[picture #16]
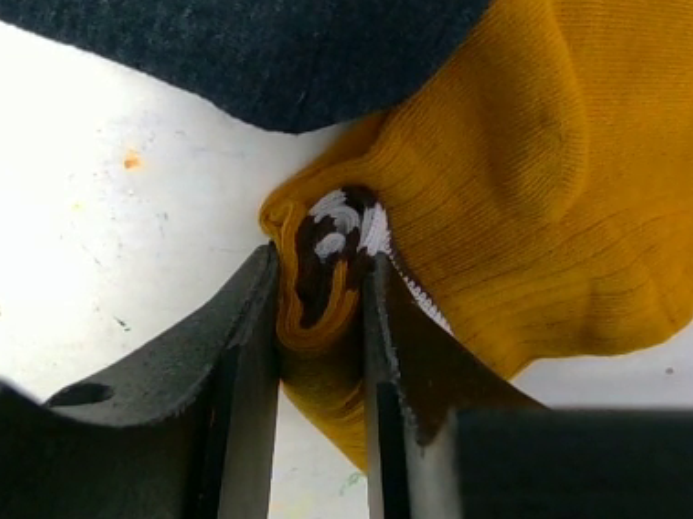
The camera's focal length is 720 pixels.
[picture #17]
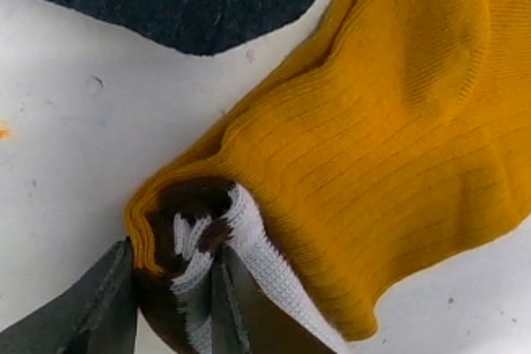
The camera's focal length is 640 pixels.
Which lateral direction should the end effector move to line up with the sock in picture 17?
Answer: Right
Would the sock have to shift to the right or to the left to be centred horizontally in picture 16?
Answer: Left
